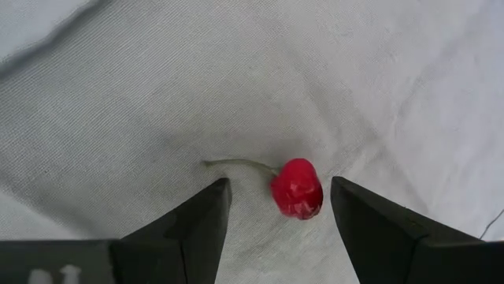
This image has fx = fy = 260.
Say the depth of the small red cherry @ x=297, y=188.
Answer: 9.6 cm
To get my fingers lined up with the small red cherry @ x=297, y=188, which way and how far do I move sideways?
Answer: right 0.6 cm
